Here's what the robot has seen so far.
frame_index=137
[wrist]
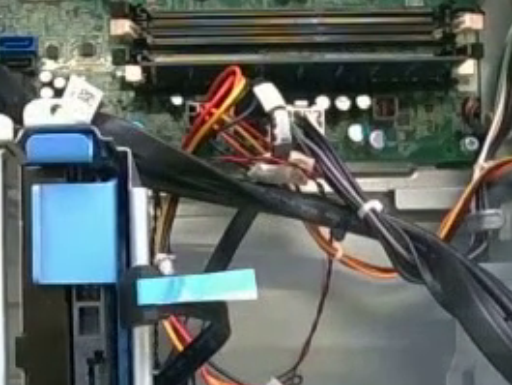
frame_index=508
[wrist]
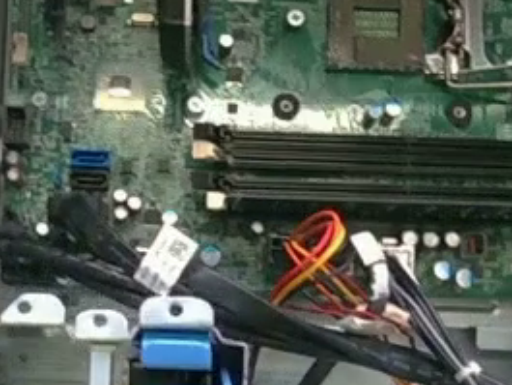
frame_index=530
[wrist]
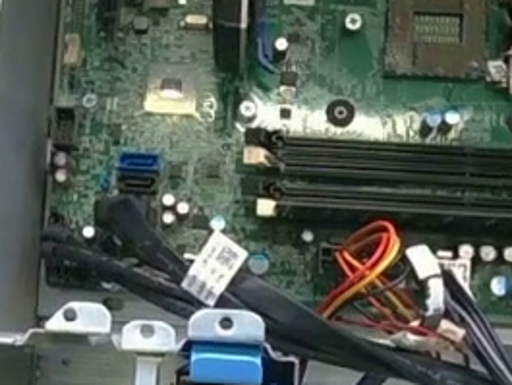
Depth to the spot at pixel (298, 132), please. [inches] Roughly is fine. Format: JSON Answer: {"value_in": 13}
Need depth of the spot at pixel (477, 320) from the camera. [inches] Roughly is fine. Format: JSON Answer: {"value_in": 11}
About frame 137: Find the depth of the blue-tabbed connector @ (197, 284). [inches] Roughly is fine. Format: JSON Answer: {"value_in": 7}
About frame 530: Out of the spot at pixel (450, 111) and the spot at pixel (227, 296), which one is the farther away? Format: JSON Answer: {"value": "spot at pixel (450, 111)"}
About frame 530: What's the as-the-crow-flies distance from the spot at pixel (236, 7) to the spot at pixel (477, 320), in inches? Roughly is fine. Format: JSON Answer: {"value_in": 5}
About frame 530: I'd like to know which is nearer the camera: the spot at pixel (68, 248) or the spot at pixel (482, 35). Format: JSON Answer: {"value": "spot at pixel (68, 248)"}
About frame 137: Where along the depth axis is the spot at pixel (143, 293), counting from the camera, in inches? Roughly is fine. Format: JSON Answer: {"value_in": 7}
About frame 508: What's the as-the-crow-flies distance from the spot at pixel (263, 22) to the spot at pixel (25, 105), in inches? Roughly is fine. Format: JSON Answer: {"value_in": 4}
